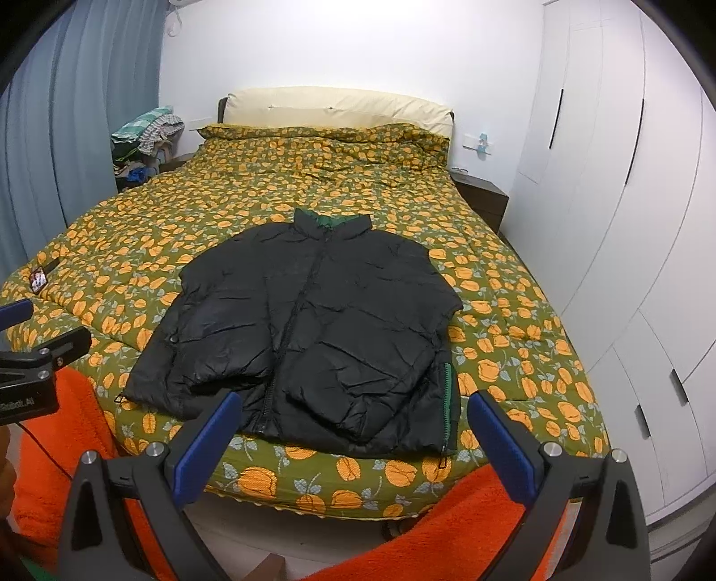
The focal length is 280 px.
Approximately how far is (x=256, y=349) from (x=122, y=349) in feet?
0.971

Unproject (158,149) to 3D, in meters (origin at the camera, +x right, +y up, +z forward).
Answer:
(-1.622, 1.332, 1.565)

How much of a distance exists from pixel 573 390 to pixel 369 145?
1.613 meters

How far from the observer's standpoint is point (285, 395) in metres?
0.320

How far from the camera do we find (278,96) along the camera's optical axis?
1.416 metres

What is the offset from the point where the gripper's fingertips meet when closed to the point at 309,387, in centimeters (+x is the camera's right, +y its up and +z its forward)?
(-5.1, -5.5, 17.9)

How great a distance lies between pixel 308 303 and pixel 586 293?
1338mm

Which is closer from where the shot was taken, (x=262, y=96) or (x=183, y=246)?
(x=183, y=246)

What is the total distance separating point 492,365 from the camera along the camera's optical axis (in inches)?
17.27

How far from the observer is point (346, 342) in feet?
1.244

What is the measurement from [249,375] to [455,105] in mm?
2091

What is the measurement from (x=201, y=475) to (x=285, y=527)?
765mm

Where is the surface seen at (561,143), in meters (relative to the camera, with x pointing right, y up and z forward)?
(1.297, 1.030, 1.097)

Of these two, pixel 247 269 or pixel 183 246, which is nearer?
pixel 247 269

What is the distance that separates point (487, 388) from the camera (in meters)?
0.405

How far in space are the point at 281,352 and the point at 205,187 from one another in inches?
42.54

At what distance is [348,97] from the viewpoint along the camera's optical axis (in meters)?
1.417

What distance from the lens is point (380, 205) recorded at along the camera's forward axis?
38.27 inches

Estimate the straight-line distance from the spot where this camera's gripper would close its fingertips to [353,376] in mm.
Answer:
215

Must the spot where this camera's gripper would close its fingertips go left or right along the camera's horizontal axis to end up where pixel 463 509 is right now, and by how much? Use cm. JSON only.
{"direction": "right", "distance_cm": 10.9}

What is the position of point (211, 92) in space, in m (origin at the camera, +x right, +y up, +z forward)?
(-1.132, 1.730, 1.456)

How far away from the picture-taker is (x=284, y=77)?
1.403 meters

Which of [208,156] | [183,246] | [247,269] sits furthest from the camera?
[208,156]

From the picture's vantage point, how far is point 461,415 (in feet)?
1.136

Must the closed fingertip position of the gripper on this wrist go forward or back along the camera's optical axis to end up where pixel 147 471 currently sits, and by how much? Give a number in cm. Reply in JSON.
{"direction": "back", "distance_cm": 7.6}

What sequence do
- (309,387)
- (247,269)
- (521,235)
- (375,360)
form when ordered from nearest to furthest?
(309,387)
(375,360)
(247,269)
(521,235)

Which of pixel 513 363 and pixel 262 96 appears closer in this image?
pixel 513 363
